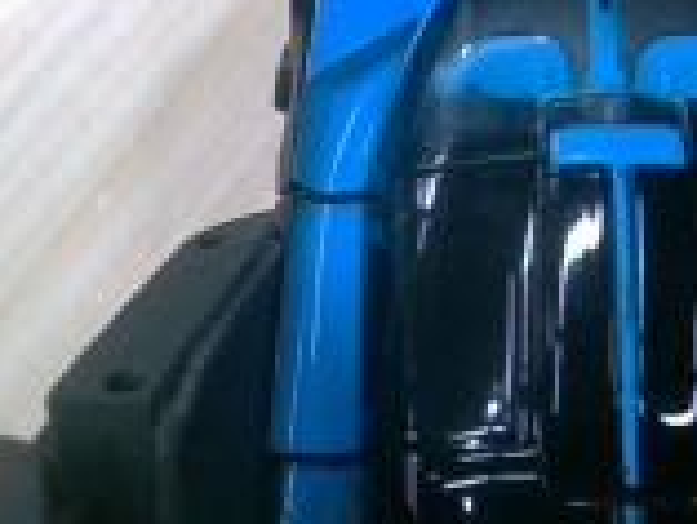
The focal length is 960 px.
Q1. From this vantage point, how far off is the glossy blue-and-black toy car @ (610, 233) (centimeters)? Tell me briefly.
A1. Maybe 7.4 centimeters.

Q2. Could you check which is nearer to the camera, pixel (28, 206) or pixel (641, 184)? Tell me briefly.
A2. Pixel (641, 184), it seems.

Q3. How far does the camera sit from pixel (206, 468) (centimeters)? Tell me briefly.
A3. About 7.1 centimeters from the camera.

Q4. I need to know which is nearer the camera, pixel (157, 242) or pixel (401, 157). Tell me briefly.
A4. Closer: pixel (401, 157)

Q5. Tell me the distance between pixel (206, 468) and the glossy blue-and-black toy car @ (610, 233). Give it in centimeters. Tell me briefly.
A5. My estimate is 3.5 centimeters.

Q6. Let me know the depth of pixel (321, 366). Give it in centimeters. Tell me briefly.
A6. Roughly 8.1 centimeters.

